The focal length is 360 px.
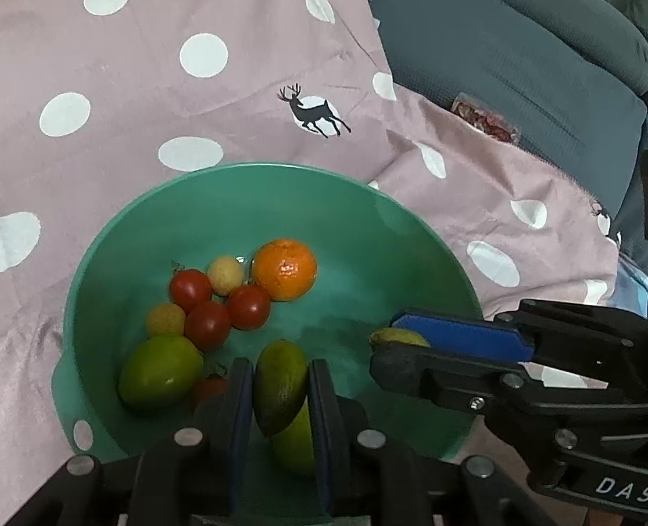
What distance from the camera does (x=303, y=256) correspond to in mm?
233

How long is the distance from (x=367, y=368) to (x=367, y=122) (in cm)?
38.7

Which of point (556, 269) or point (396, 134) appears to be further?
point (396, 134)

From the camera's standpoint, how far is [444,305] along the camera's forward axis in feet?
0.666

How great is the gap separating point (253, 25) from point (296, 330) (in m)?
0.433

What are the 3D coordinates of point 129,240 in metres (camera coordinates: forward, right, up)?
(0.176, -0.107, 0.013)

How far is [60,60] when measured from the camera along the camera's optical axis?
0.307m

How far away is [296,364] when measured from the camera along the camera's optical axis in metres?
0.114

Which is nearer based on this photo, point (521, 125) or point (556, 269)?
point (556, 269)

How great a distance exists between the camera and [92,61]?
1.099 feet

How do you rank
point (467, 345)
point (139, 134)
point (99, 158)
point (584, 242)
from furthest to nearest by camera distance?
point (584, 242) > point (139, 134) > point (99, 158) > point (467, 345)

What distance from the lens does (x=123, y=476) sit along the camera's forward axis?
6.1cm

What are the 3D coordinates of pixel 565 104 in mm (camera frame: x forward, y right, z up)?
(500, 457, 296)

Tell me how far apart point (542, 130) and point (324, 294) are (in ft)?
1.740

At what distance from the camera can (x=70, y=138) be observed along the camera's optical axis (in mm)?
311

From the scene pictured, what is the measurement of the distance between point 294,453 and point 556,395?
0.123m

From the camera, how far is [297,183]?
0.230 metres

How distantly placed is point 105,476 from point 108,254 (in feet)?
0.424

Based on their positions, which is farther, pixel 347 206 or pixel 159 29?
pixel 159 29

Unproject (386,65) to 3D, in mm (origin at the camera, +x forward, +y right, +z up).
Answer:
(553, 118, 347)

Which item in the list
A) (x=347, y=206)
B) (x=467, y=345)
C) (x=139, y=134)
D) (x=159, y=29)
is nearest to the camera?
(x=467, y=345)

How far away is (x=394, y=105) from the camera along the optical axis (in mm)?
543

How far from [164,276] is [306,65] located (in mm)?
396
